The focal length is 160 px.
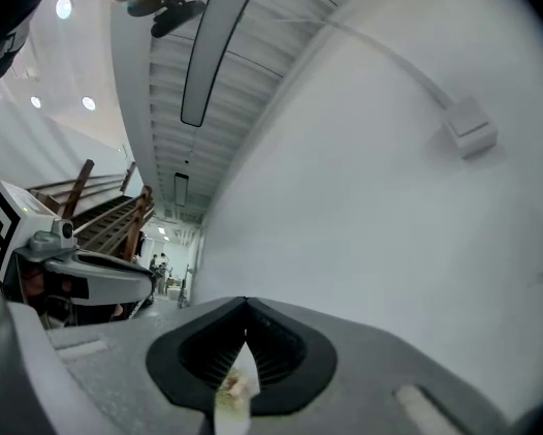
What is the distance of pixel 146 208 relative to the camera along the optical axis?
7.845 feet

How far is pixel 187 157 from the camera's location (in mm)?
2024

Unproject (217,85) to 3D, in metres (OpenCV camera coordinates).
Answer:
(-0.441, -1.195, 1.090)

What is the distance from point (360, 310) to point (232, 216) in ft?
4.017

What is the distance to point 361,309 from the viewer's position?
0.297 meters

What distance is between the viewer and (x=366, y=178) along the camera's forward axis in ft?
1.195

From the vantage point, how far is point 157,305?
2883 mm

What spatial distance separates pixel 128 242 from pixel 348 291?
3049mm

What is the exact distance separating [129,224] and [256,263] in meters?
2.536

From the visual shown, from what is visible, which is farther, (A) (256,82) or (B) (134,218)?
(B) (134,218)

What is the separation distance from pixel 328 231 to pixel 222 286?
3.614 ft

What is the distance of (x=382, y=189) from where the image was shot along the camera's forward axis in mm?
324

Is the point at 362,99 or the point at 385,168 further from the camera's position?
the point at 362,99

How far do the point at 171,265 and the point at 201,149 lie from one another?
3.385 meters

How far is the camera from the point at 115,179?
2949 mm

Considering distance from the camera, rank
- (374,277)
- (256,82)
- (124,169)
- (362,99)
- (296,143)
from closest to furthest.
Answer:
(374,277)
(362,99)
(296,143)
(256,82)
(124,169)

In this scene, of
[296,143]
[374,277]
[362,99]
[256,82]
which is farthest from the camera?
[256,82]

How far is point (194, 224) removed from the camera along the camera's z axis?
4.094m

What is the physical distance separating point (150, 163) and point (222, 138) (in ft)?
4.029

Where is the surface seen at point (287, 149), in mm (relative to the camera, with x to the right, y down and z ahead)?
(86, -343, 756)

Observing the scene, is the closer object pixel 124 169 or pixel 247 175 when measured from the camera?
pixel 247 175

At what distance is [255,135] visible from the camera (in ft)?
4.360

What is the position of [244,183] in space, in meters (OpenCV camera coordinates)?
(-0.229, -0.292, 1.291)
